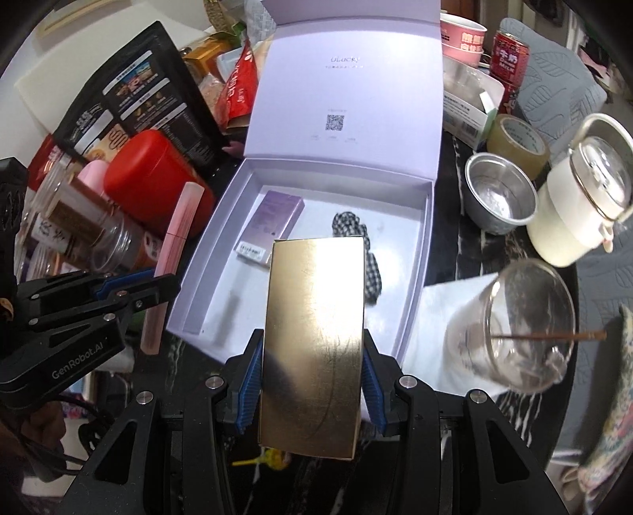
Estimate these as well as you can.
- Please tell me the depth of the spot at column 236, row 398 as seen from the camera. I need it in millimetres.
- Roughly 69 millimetres from the viewpoint.
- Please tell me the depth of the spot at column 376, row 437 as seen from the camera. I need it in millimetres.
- Roughly 189 millimetres from the viewpoint.
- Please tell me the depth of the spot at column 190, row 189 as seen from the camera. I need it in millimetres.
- Roughly 154 millimetres from the viewpoint.
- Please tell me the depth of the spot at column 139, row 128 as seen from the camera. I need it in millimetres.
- Roughly 229 millimetres from the viewpoint.
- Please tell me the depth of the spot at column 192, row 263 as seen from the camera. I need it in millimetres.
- Roughly 235 millimetres from the viewpoint.
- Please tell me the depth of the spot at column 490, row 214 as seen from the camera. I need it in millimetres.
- Roughly 186 millimetres from the viewpoint.
